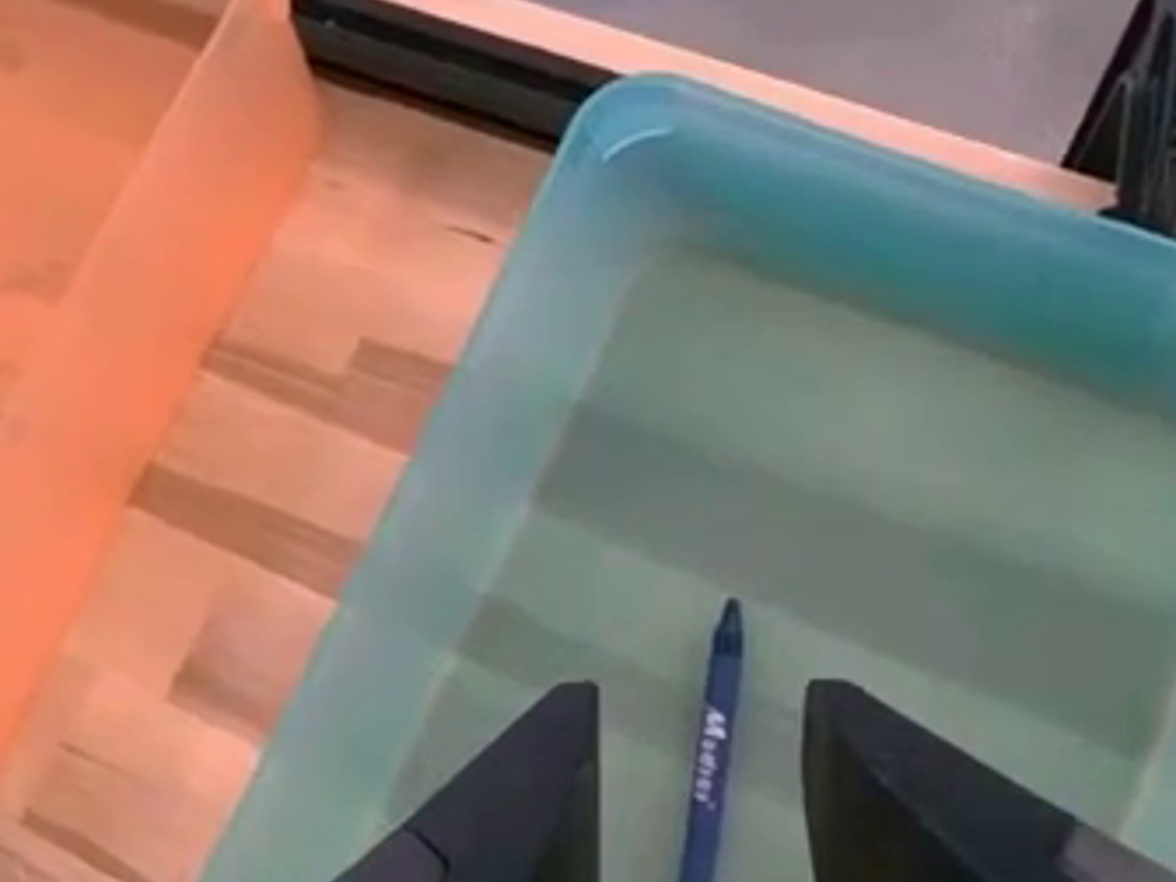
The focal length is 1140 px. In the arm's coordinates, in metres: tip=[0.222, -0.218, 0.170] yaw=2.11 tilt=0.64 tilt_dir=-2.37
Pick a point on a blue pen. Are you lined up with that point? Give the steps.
Blue pen: pixel (719, 694)
Going straight down, the gripper lands at: (771, 796)
Error right in the picture ~ -0.011 m
Error up in the picture ~ 0.024 m
Picture right, in the arm's axes = (cos(yaw), sin(yaw)) = (cos(2.11), sin(2.11)) = (-0.513, 0.858)
Picture up, in the arm's axes = (-sin(yaw), cos(yaw)) = (-0.858, -0.513)
Move = error right * picture right + error up * picture up = -0.011 * (-0.513, 0.858) + 0.024 * (-0.858, -0.513) = (-0.015, -0.022) m
New position = tip + move = (0.222, -0.218) + (-0.015, -0.022) = (0.207, -0.240) m
Length of the move = sqrt((-0.015)**2 + (-0.022)**2) = 0.027 m
Lined up (within 0.02 m)? 0.027 >= 0.02, so no
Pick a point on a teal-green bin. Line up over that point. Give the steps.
Teal-green bin: pixel (869, 397)
Going straight down, the gripper lands at: (771, 796)
Error right in the picture ~ 0.030 m
Error up in the picture ~ 0.102 m
Picture right, in the arm's axes = (cos(yaw), sin(yaw)) = (cos(2.11), sin(2.11)) = (-0.513, 0.858)
Picture up, in the arm's axes = (-sin(yaw), cos(yaw)) = (-0.858, -0.513)
Move = error right * picture right + error up * picture up = 0.030 * (-0.513, 0.858) + 0.102 * (-0.858, -0.513) = (-0.103, -0.027) m
New position = tip + move = (0.222, -0.218) + (-0.103, -0.027) = (0.119, -0.245) m
Length of the move = sqrt((-0.103)**2 + (-0.027)**2) = 0.106 m
Lined up before moving (within 0.02 m)? 0.106 >= 0.02, so no
